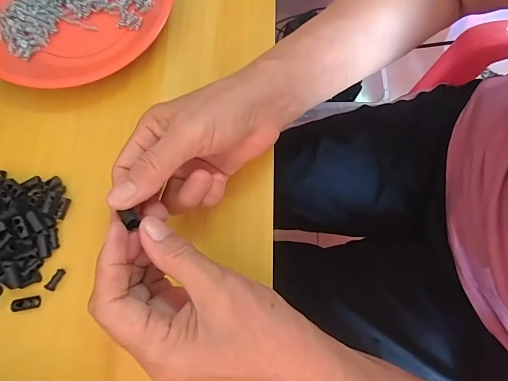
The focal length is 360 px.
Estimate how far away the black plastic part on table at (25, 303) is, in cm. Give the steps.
Edge pixels: (10, 307), (41, 300)
Physical span ≈ 2.5 cm
Apparent span = √((41 - 10)² + (307 - 300)²) = 32 px
Distance from the camera = focal length · physical span / apparent span = 360 · 2.5 / 32 = 28.1 cm
